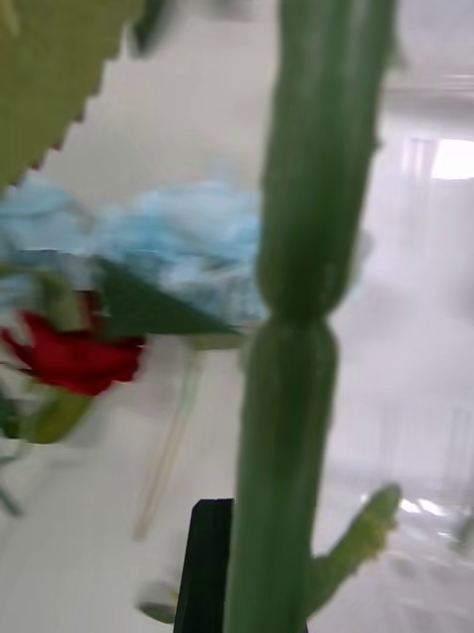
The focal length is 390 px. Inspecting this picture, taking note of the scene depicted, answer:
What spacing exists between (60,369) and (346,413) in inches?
7.82

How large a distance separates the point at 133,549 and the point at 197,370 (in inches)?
6.52

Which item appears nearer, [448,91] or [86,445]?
[448,91]

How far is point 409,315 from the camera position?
269 millimetres

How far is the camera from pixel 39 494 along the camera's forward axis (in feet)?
1.086

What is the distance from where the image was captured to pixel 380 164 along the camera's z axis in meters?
0.262

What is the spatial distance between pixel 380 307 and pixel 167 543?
25.3 cm

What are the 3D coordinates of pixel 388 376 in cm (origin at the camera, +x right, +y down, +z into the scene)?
(11.1, 4.2, 27.5)

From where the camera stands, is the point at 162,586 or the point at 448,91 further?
the point at 162,586

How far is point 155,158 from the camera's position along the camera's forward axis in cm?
28.6

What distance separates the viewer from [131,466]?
315mm

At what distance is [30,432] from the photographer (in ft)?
1.014

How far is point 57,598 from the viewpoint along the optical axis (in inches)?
13.36

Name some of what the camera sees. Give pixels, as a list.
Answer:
- thick green stem (297, 298)

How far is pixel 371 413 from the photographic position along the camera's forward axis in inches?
11.00

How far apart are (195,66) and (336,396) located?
0.258m

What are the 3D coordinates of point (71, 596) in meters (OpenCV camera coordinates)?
(-0.141, 0.245, 0.337)
